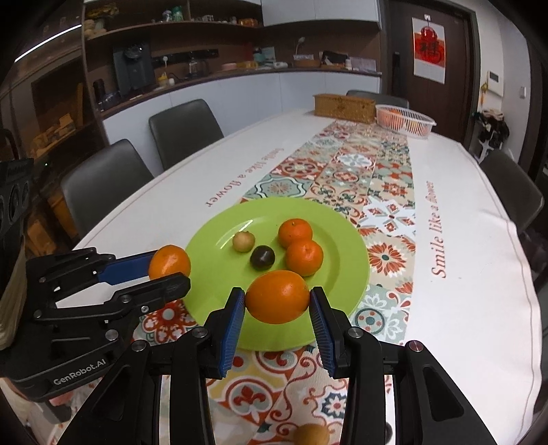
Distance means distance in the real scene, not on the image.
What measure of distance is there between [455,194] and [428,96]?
193.4cm

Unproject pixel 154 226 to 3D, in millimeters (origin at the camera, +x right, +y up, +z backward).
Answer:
(-219, 16, -333)

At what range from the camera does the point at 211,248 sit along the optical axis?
0.263 metres

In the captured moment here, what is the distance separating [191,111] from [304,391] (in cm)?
119.4

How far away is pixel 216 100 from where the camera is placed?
1.090 m

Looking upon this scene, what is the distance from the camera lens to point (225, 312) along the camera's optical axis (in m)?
0.094

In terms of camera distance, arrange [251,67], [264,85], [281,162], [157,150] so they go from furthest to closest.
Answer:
[251,67]
[264,85]
[157,150]
[281,162]

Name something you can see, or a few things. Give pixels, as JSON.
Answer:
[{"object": "yellowish fruit", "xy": [311, 434]}]

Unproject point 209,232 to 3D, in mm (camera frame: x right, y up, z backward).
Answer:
(-92, 4, -278)

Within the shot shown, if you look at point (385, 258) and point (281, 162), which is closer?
point (385, 258)

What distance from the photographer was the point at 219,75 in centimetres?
105.4

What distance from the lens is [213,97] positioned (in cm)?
106.8

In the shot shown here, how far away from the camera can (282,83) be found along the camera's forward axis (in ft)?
5.179

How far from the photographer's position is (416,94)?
1.380m

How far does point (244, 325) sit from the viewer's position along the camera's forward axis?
0.185m

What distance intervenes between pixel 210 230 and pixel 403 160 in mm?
494

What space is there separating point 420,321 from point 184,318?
0.260 metres

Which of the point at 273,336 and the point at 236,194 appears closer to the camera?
the point at 273,336
